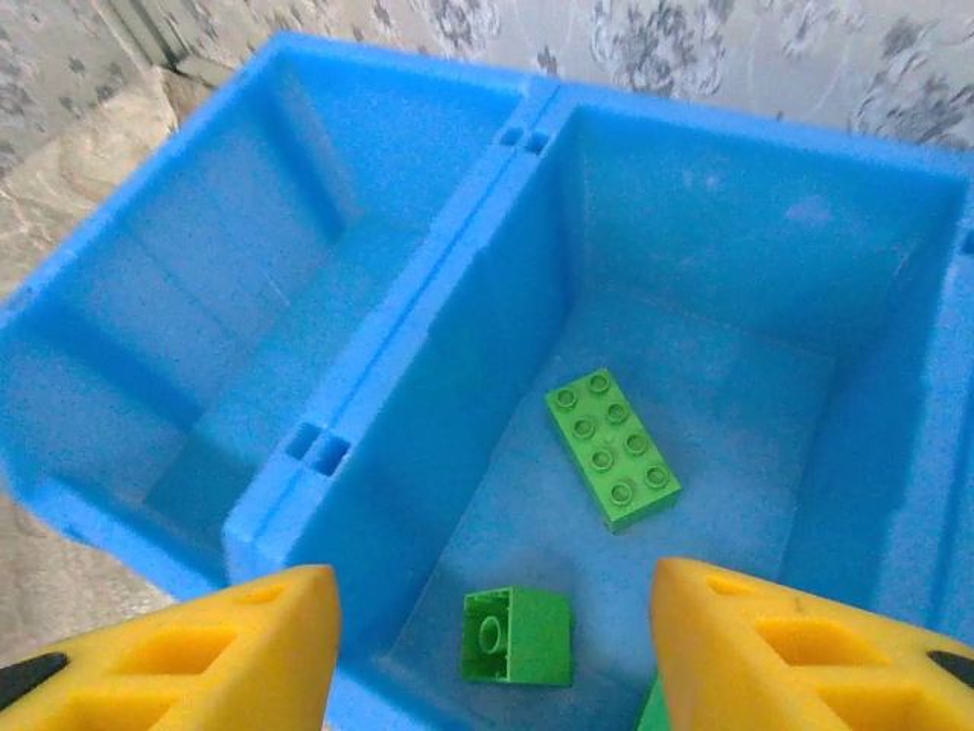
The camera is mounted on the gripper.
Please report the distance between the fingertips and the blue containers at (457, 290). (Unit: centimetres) About 11.7 cm from the blue containers at (457, 290).
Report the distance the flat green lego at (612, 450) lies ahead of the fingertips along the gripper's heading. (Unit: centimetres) 14.1 cm ahead.
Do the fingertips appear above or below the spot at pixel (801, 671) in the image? In the image, the fingertips are above the spot at pixel (801, 671).
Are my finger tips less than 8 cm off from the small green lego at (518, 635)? No.
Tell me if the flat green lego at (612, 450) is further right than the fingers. Yes.
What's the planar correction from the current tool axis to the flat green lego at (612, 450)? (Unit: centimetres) Move the gripper 5.1 cm right and 6.6 cm down.
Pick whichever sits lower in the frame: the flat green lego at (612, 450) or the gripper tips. In the frame, the gripper tips appear lower than the flat green lego at (612, 450).
